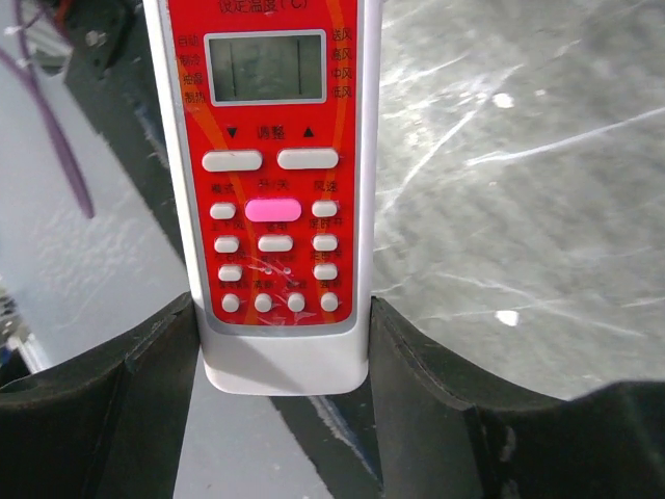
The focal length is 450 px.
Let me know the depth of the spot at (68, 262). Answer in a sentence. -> That's 48.4 centimetres.
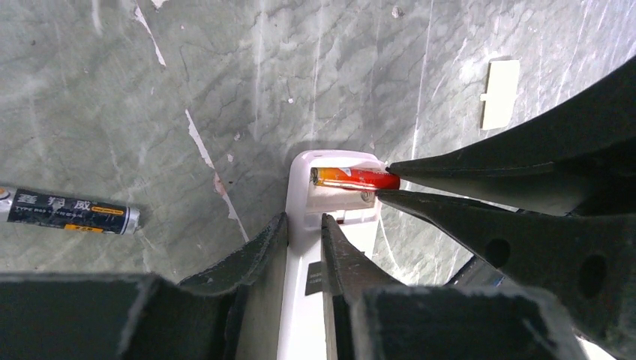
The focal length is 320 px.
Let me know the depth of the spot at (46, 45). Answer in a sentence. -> That's 9.1 centimetres.
